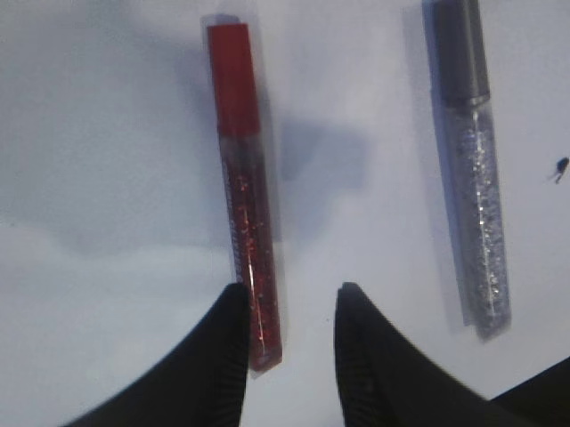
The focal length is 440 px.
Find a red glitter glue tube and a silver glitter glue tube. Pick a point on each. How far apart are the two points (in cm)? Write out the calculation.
Red glitter glue tube: pixel (228, 40), depth ≈ 12.7 cm
Silver glitter glue tube: pixel (464, 82), depth ≈ 13.5 cm
Gap across the image ≈ 7.2 cm
Depth gap = 13.5 - 12.7 = 0.8 cm
Straight-line distance = sqrt(gap across the image^2 + depth gap^2) = sqrt(7.2^2 + 0.8^2) = 7.2 cm
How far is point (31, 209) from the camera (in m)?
0.150
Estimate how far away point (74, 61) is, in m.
0.134
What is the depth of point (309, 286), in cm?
16.9
